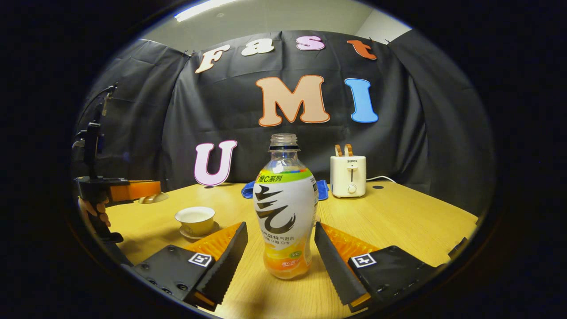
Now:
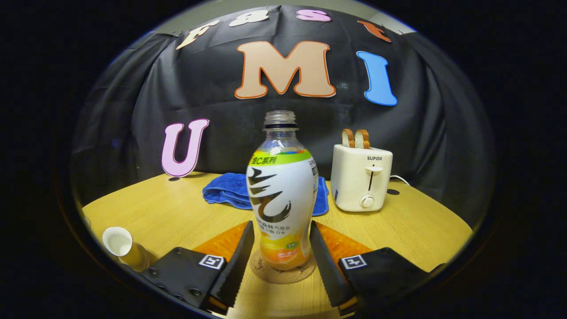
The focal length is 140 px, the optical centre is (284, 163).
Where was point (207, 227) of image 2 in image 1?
[252, 207]
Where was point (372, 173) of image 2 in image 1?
[351, 170]
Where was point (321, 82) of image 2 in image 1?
[319, 111]
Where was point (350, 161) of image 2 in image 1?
[338, 164]
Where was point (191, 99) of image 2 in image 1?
[218, 123]
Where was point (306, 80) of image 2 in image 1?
[308, 111]
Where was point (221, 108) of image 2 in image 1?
[247, 132]
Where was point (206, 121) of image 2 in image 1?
[235, 142]
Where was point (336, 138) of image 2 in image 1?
[331, 151]
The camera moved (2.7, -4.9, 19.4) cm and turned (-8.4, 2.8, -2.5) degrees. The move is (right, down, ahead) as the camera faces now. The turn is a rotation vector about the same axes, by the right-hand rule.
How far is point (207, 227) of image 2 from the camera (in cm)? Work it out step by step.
In image 1: (252, 207)
Lens distortion: too large to triangulate
Depth ≈ 21.0 cm
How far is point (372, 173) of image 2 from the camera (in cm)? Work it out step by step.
In image 1: (351, 170)
Lens distortion: too large to triangulate
Depth ≈ 24.2 cm
